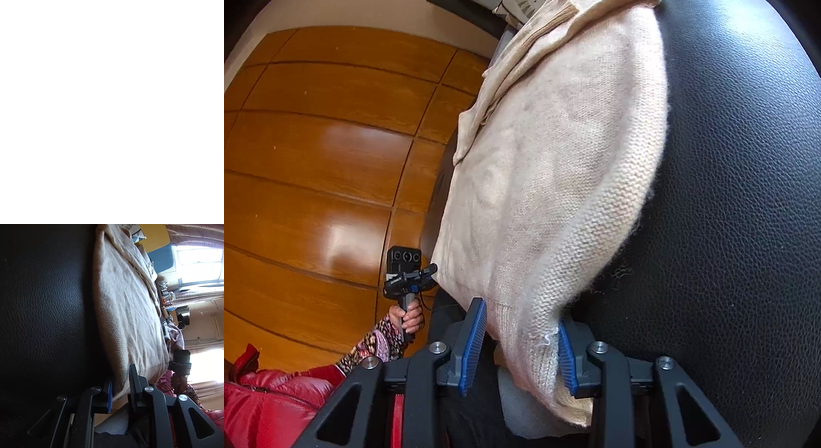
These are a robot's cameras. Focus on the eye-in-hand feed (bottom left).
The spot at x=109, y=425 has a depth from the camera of 11 in.
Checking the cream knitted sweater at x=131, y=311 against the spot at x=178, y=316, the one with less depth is the cream knitted sweater at x=131, y=311.
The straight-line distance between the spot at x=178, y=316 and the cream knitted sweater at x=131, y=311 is 125 in.
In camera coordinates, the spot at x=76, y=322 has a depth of 4 in.
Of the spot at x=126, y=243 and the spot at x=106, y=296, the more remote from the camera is the spot at x=126, y=243.
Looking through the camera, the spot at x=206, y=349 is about 100 in away.
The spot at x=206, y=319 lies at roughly 100 in from the camera.
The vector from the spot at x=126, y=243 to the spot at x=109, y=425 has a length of 21 in.
